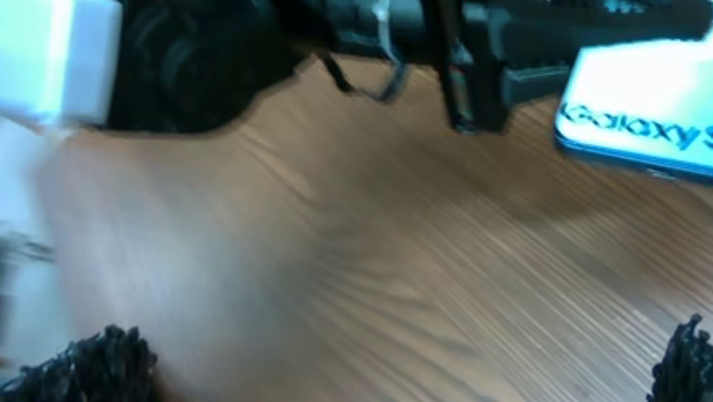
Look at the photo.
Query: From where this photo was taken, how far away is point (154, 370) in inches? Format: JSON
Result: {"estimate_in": 19.1}
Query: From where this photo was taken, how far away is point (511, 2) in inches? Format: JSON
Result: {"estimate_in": 7.2}
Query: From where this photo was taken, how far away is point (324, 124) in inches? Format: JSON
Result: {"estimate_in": 19.7}
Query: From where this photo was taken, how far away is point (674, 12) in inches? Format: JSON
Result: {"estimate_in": 6.8}
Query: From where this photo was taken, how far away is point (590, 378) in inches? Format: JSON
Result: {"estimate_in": 11.4}
